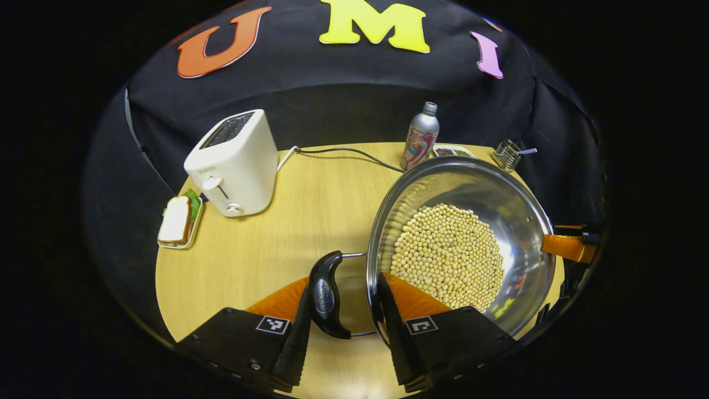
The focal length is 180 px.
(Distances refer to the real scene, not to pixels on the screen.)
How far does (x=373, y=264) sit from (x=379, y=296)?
28 millimetres

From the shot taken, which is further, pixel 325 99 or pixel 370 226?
pixel 325 99

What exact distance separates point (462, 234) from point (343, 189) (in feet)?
0.813

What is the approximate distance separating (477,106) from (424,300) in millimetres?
773

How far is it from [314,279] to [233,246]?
0.248 meters

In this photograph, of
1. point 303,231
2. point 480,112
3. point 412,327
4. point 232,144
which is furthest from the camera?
point 480,112

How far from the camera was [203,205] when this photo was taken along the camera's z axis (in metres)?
0.303

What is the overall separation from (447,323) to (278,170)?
434 millimetres

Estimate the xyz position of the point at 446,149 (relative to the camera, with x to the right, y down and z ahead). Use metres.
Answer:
(0.277, -0.178, 0.455)

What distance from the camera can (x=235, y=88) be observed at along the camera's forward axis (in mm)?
315

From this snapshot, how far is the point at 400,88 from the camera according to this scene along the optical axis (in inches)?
17.43

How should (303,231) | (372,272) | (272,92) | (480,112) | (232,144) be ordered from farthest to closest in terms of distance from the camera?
1. (480,112)
2. (272,92)
3. (303,231)
4. (232,144)
5. (372,272)

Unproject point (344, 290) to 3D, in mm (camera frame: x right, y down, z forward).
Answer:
(-12, 149, 235)

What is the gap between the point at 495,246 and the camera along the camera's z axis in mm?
192

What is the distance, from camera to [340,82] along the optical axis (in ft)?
1.318

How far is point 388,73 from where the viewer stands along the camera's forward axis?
1.298ft

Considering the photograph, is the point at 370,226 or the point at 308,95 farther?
the point at 308,95

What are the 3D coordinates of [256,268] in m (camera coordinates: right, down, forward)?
(-0.162, 0.127, 0.247)

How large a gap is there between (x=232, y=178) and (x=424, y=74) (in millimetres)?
628

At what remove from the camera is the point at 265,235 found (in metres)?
0.291

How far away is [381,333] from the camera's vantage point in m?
0.086

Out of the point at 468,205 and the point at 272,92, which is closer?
the point at 468,205

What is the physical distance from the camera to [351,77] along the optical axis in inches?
15.56
